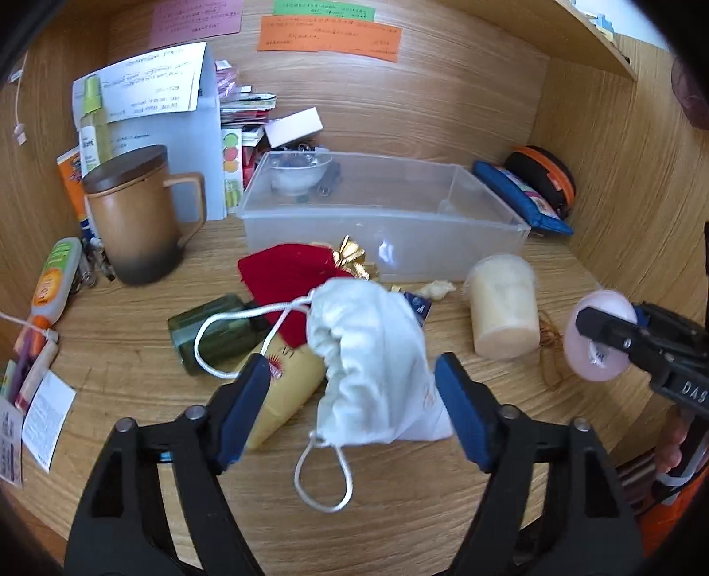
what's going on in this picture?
a gripper is reaching toward a white drawstring bag on a cluttered wooden desk, with a mug, a clear plastic bin and other items around it, and another gripper at the right.
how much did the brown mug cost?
i can't tell the mug's price from a photo.
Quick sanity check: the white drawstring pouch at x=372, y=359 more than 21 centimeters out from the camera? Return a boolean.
False
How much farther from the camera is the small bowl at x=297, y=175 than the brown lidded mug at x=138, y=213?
Roughly 15.1 centimeters.
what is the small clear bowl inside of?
the clear plastic bin
